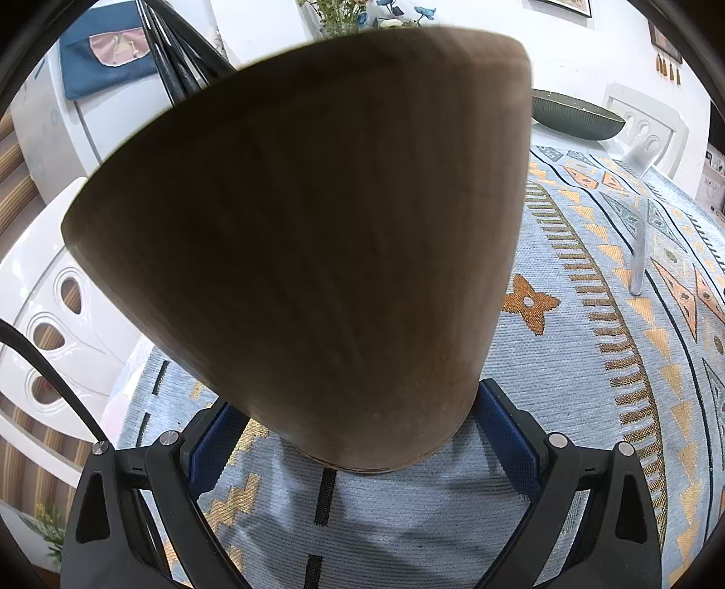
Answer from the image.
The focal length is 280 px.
Question: distance from camera to the spot at [201, 445]?
Answer: 6.8 centimeters

Question: How far does the camera sit from the spot at [492, 422]?
Answer: 9.0 centimeters

Question: nearer the camera? the spot at [152, 413] or the spot at [451, 497]
Answer: The spot at [451, 497]

Question: which one closer to camera, the spot at [597, 401] or the spot at [560, 452]?
Answer: The spot at [560, 452]

Question: Give the depth of the spot at [268, 512] relative to the camera.
Answer: 9.0 centimeters

Question: What is the direct line distance between the spot at [451, 497] and the spot at [492, 422]?
Answer: 3.2 centimeters

